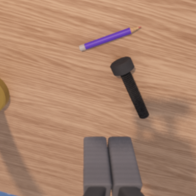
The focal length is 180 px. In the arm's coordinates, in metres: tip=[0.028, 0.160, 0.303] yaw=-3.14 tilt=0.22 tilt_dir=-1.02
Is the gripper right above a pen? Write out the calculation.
Pen: at (108, 38)
Spot straight below the gripper: (107, 41)
Offset right in the picture: about 0.001 m
Offset up in the picture: about 0.005 m
Picture right, in the arm's axes = (cos(yaw), sin(yaw)) = (cos(-3.14), sin(-3.14)) = (-1.000, -0.002)
Picture up, in the arm's axes = (-sin(yaw), cos(yaw)) = (0.002, -1.000)
Move = offset right * picture right + offset up * picture up = 0.001 * (-1.000, -0.002) + 0.005 * (0.002, -1.000) = (-0.001, -0.005) m
Target = tip + move = (0.028, 0.160) + (-0.001, -0.005) = (0.027, 0.155) m
Length of the move = sqrt((-0.001)^2 + (-0.005)^2) = 0.005 m
Lined up (within 0.02 m)? 0.005 < 0.02, so yes
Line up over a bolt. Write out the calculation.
Bolt: at (123, 71)
Spot straight below the gripper: (107, 41)
Offset right in the picture: about 0.029 m
Offset up in the picture: about -0.042 m
Picture right, in the arm's axes = (cos(yaw), sin(yaw)) = (cos(-3.14), sin(-3.14)) = (-1.000, -0.002)
Picture up, in the arm's axes = (-sin(yaw), cos(yaw)) = (0.002, -1.000)
Move = offset right * picture right + offset up * picture up = 0.029 * (-1.000, -0.002) + (-0.042) * (0.002, -1.000) = (-0.029, 0.042) m
Target = tip + move = (0.028, 0.160) + (-0.029, 0.042) = (-0.001, 0.202) m
Length of the move = sqrt((-0.029)^2 + 0.042^2) = 0.051 m
Lined up to begin with (within 0.02 m)? 0.051 >= 0.02, so no
